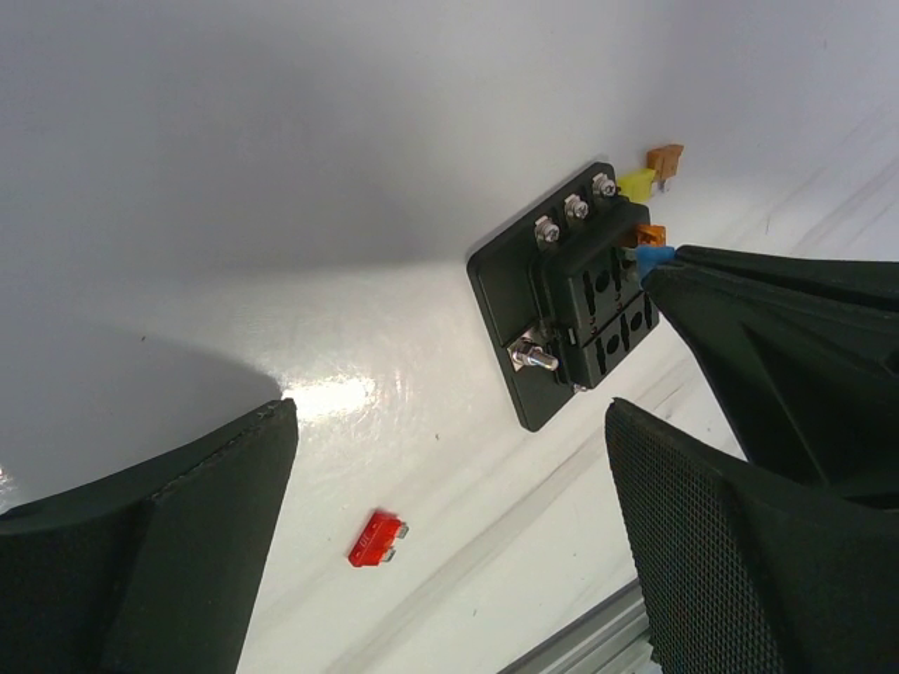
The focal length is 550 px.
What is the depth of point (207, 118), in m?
0.11
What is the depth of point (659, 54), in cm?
19.2
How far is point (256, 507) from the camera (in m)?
0.13
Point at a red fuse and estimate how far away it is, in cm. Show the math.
Position in the image: (377, 539)
Opposite edges: (364, 566), (395, 513)
Span in pixels = √((395 − 364)² + (566 − 513)²) = 61 px
Physical span ≈ 2.1 cm
Distance from the camera = focal length × physical span ÷ span in pixels = 550 × 2.1 ÷ 61 = 18.9 cm
